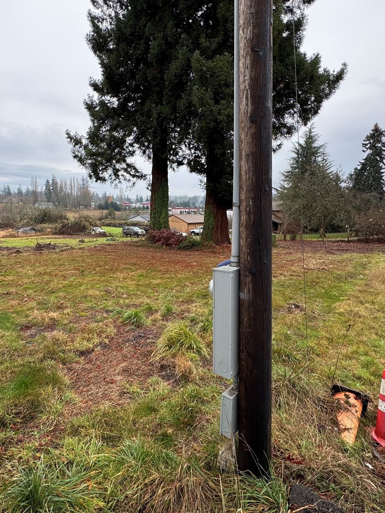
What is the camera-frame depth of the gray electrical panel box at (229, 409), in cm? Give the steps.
Opposite edges: (229, 387), (229, 438)
Physical size parallel to the image plane ≈ 31.3 cm
Size in pixels = 438 - 387 = 51 px
Focal length ≈ 300 px
Depth = focal length · physical size / size in pixels = 300 · 31.3 / 51 = 184.1 cm
